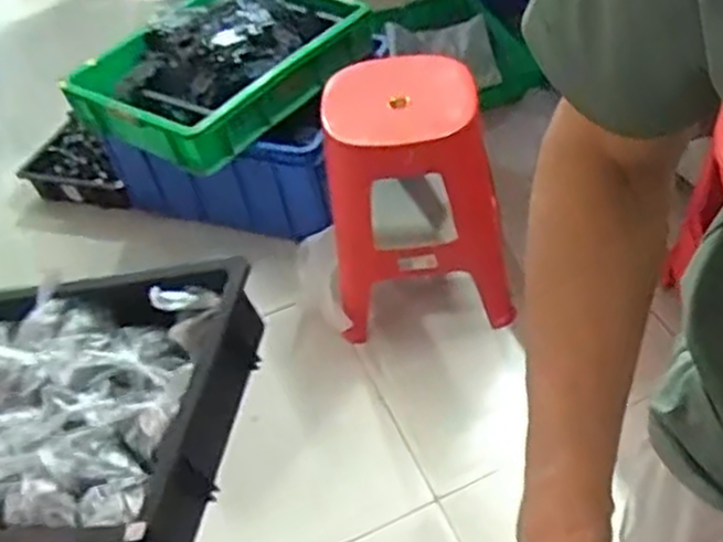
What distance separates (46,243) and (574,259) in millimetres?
1824

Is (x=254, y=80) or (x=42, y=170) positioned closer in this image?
(x=254, y=80)

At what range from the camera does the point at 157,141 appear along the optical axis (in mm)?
1664

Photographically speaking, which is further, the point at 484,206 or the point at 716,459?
the point at 484,206

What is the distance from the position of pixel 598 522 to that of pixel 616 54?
21.9cm

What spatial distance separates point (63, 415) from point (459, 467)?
831 millimetres

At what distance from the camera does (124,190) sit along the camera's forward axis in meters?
1.98

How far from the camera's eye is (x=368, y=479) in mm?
1485

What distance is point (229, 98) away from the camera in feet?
5.76

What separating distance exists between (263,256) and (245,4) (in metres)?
0.58

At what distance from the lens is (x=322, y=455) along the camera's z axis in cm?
151.1

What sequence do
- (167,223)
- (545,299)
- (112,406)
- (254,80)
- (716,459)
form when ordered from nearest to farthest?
(545,299) → (716,459) → (112,406) → (254,80) → (167,223)

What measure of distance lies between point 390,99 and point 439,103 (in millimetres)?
92

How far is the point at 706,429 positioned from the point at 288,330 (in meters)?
1.22

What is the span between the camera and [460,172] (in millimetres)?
1474

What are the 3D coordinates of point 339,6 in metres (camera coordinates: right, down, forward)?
(-0.046, -0.617, 1.945)

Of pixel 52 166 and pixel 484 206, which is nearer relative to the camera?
pixel 484 206

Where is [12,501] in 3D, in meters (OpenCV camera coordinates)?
(-0.312, 0.210, 0.774)

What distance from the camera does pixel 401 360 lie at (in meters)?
1.62

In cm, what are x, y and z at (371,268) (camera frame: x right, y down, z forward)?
(2.3, -0.4, 161.9)

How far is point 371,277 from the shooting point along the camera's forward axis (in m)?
1.64

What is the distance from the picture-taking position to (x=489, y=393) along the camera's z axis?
1590 mm

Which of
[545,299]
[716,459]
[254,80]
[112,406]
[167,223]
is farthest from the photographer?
[167,223]
